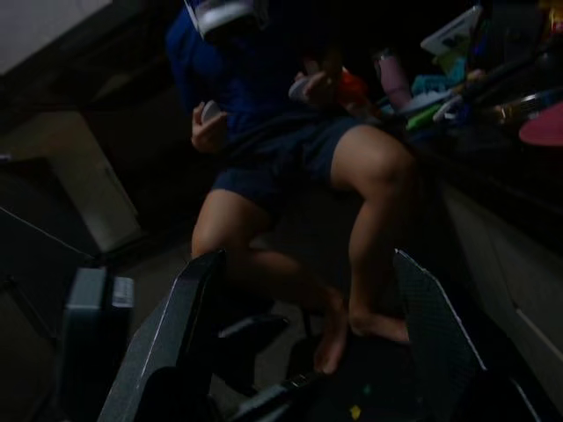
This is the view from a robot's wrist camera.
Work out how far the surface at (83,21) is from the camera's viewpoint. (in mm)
1012 mm.
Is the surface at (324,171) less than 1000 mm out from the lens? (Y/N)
Y.
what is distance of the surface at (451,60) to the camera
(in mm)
1071 mm.
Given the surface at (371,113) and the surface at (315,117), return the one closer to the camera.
The surface at (315,117).
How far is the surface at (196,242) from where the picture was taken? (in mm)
795 mm.
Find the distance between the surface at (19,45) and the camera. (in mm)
1076 mm.
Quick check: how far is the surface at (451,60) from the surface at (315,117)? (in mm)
498 mm.
